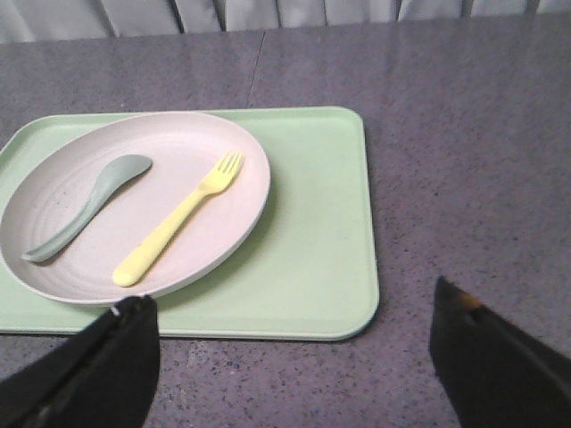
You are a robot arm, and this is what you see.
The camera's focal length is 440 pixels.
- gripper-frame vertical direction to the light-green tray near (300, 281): down
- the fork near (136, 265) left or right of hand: left
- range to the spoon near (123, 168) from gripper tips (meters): 0.344
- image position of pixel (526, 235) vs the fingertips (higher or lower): higher
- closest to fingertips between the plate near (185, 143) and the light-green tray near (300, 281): light-green tray
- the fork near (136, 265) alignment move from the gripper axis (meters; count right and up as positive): [-0.118, -0.093]
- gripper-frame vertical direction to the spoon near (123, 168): down
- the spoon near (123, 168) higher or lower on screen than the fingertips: higher
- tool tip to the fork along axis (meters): 0.203
